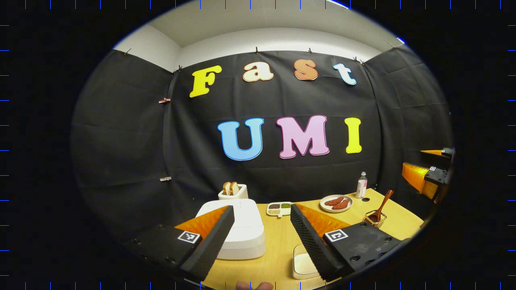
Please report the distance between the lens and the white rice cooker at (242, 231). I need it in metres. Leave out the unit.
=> 0.289
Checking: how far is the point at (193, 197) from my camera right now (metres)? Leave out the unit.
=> 0.879
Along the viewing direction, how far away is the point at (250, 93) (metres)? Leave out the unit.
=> 0.871
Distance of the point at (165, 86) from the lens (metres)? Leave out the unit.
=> 0.830
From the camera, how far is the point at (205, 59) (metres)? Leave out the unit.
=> 0.943
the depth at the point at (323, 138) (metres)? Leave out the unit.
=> 0.794
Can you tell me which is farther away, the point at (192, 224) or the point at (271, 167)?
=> point at (271, 167)
